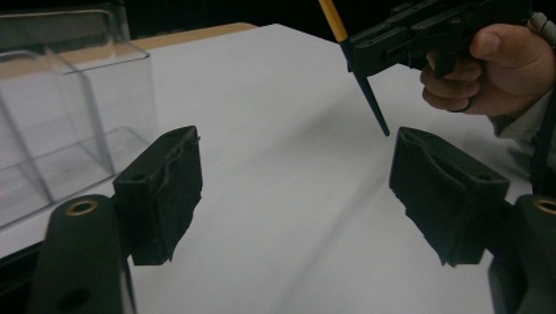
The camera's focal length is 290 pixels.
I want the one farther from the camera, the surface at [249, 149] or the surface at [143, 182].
the surface at [249, 149]
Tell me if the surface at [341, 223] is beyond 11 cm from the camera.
yep
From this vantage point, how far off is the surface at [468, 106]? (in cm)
25.7 cm
